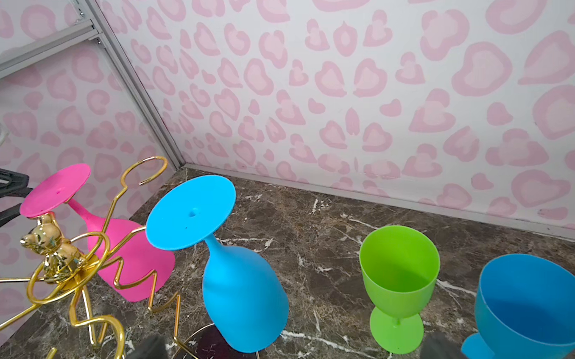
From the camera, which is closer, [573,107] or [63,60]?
[573,107]

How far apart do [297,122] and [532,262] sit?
450 millimetres

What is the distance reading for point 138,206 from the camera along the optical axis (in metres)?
0.85

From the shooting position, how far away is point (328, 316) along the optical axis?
0.45 metres

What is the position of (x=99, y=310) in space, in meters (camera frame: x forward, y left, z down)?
(0.573, 0.380, 0.247)

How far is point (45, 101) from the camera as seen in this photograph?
2.118 ft

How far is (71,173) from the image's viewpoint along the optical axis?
329mm

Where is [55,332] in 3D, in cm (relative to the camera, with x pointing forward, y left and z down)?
(55.8, 45.7, 28.4)

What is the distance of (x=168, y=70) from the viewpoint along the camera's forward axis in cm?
70.8

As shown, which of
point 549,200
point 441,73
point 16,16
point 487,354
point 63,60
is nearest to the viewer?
point 487,354

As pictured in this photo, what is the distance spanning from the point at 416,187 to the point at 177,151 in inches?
27.92

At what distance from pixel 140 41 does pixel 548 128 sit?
2.660 feet

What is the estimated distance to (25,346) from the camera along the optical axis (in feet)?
1.82

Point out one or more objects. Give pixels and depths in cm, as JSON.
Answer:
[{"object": "wide blue cup", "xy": [535, 306], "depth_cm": 28.7}]

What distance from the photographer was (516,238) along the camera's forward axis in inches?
18.22

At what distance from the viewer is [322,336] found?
0.43 m

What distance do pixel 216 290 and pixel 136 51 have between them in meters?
0.67

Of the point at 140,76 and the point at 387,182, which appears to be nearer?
the point at 387,182
